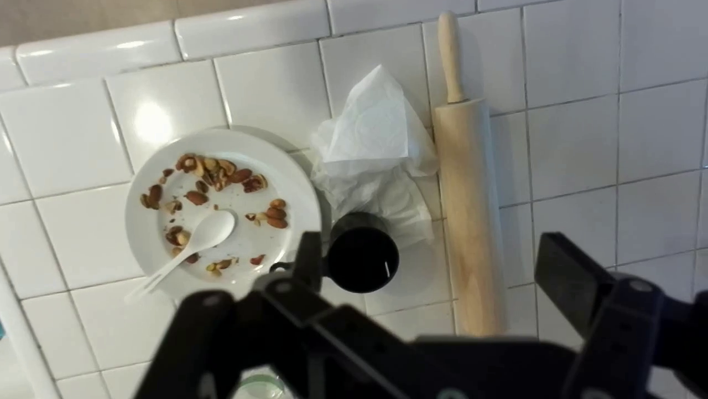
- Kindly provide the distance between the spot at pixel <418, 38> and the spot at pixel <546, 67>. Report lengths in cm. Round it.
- 15 cm.
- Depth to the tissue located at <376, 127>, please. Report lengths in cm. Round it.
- 40 cm.
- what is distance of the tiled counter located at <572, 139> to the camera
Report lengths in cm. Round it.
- 48 cm.
